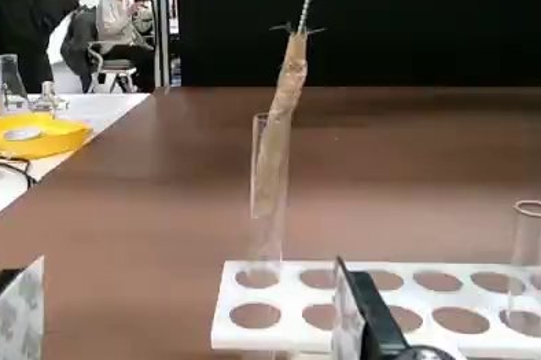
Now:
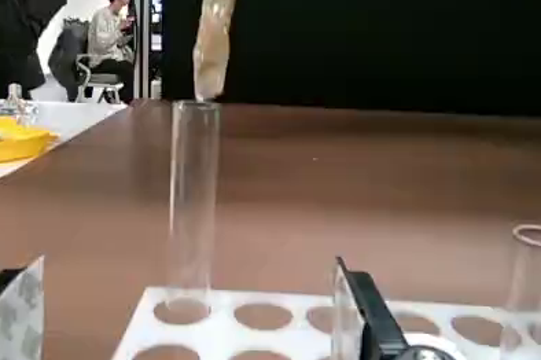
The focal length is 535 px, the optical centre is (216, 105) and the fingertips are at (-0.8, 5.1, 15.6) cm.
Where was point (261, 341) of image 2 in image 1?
[324, 297]
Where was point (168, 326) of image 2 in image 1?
[249, 289]
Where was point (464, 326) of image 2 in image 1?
[479, 279]
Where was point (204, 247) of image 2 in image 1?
[277, 229]
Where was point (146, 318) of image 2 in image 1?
[231, 284]
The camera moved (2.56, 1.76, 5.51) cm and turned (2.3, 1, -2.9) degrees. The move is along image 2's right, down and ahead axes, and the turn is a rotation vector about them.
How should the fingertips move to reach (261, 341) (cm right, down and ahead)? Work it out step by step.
Same point in image 1: (324, 297)
Lens distortion: small
With the camera's turn undone = (324, 297) rotated by (-2.3, -1, 2.9) degrees = (305, 326)
Shift in x = 305 - 261 = 44 px
Pixels from centre = 305 - 216 = 89 px
Depth = (focal length × move right - pixels from centre × move ahead) / shift = (535 × 2.56 - 89 × 5.51) / 44 = (1369.6 - 490.39) / 44 = 879.21 / 44 = 20.0 cm
Right of the camera = (x - centre x) × depth / focal length = (261 - 216) × 20.0 / 535 = 1.7 cm
Down from the camera = (y - centre y) × depth / focal length = (341 - 105) × 20.0 / 535 = 8.8 cm
From the fingertips = (right, down, depth) - fingertips = (1.7, 8.8, 20.0) - (-0.8, 5.1, 15.6) = (2.5, 3.7, 4.4) cm
Between the fingers? no
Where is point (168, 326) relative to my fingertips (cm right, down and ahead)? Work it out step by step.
Same point in image 1: (249, 289)
Lens distortion: small
With the camera's turn undone = (249, 289) rotated by (-2.3, -1, 2.9) degrees = (230, 314)
Shift in x = 230 - 168 = 62 px
Pixels from centre = 230 - 216 = 14 px
Depth = (focal length × move right - pixels from centre × move ahead) / shift = (535 × 2.56 - 14 × 5.51) / 62 = (1369.6 - 77.14) / 62 = 1292.46 / 62 = 20.8 cm
Right of the camera = (x - centre x) × depth / focal length = (168 - 216) × 20.8 / 535 = -1.9 cm
Down from the camera = (y - centre y) × depth / focal length = (326 - 105) × 20.8 / 535 = 8.6 cm
From the fingertips = (right, down, depth) - fingertips = (-1.9, 8.6, 20.8) - (-0.8, 5.1, 15.6) = (-1.1, 3.5, 5.2) cm
Between the fingers? no
